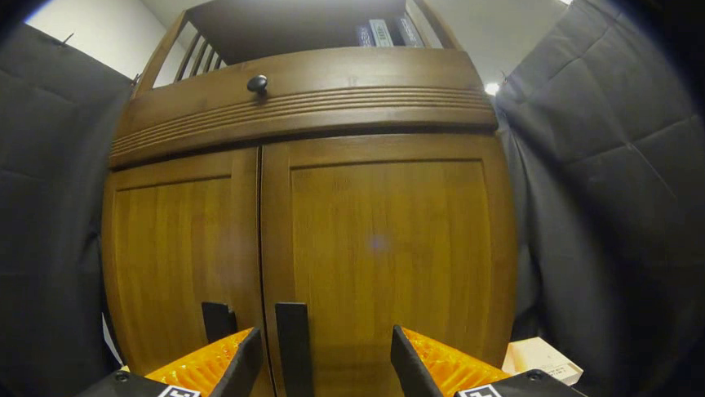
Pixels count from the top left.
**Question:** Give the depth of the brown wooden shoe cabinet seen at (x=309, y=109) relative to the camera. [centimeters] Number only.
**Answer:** 27.7

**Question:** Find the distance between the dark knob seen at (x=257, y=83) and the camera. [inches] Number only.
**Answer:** 10.7

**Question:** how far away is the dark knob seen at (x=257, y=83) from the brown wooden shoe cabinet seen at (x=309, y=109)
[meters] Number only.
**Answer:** 0.077

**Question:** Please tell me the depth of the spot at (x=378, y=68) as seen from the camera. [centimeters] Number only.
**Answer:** 29.4

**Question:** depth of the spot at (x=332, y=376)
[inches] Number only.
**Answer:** 8.7

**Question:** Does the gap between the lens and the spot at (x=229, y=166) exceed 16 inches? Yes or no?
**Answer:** No.

